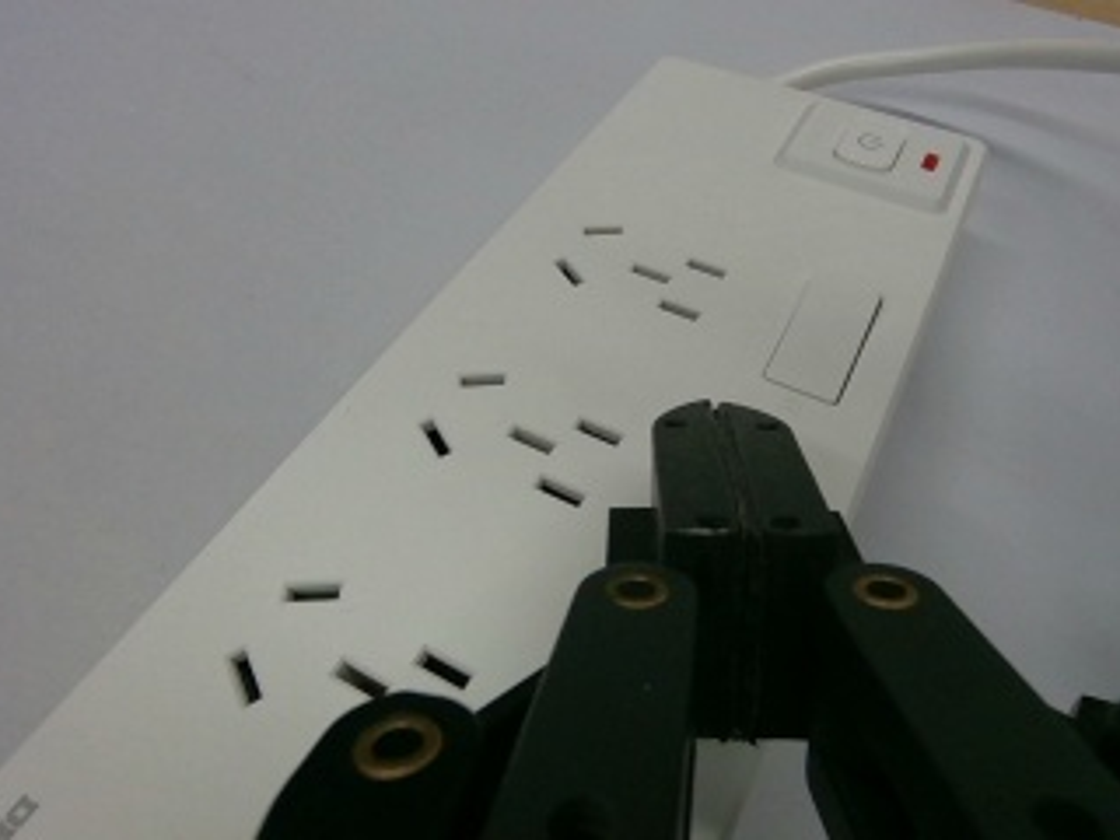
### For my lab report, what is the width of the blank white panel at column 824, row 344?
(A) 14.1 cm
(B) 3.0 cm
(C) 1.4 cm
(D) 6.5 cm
C

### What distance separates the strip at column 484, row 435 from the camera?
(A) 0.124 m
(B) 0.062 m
A

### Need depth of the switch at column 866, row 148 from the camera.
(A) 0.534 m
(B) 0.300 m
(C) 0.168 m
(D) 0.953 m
C

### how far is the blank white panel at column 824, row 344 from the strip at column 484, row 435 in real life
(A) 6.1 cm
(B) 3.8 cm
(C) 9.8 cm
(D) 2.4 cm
A

